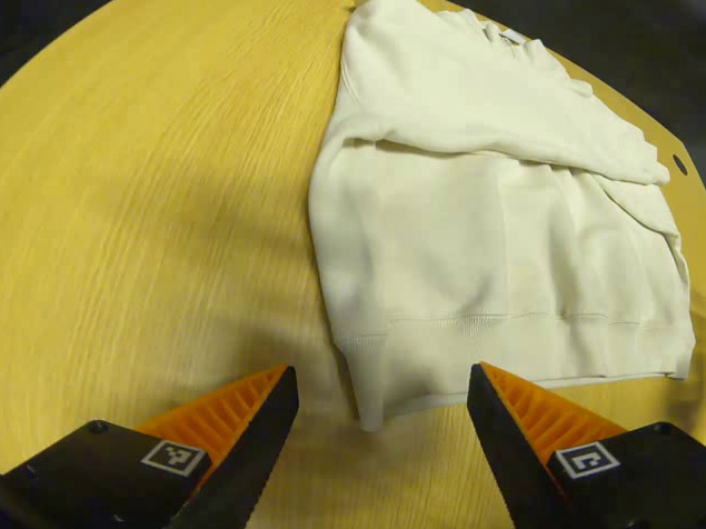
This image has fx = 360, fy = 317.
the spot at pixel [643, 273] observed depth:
0.246 m.
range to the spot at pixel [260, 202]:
0.195 m.
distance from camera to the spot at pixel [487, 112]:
0.262 m.
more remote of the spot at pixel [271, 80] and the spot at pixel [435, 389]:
The spot at pixel [271, 80].
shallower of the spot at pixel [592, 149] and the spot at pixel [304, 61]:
The spot at pixel [304, 61].
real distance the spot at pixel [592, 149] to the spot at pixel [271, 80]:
0.328 m.
